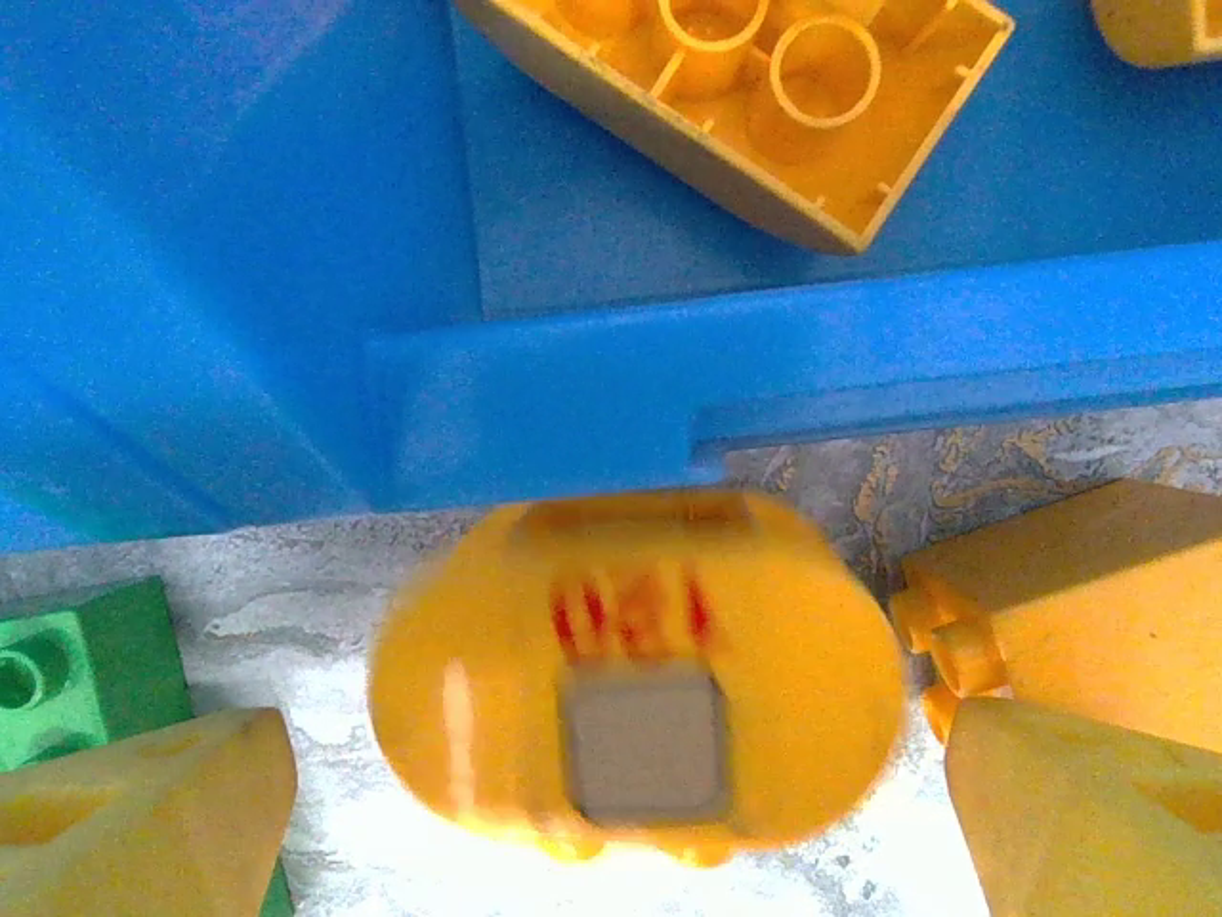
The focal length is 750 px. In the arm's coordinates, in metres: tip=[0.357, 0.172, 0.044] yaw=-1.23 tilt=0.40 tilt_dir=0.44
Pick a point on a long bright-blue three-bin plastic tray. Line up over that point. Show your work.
Long bright-blue three-bin plastic tray: pixel (235, 310)
Where the gripper would land: (622, 741)
Error right in the image ≈ -0.022 m
Error up in the image ≈ 0.047 m
Image right, in the arm's axes = (cos(yaw), sin(yaw)) = (cos(-1.23), sin(-1.23)) = (0.334, -0.942)
Image up, in the arm's axes = (-sin(yaw), cos(yaw)) = (0.942, 0.334)
Move = error right × image right + error up × image up = -0.022 × (0.334, -0.942) + 0.047 × (0.942, 0.334) = (0.037, 0.036) m
New position = tip + move = (0.357, 0.172) + (0.037, 0.036) = (0.394, 0.208) m
Distance to move = √(0.037² + 0.036²) = 0.052 m
Already lined up (within 0.02 m)? 0.052 ≥ 0.02, so no
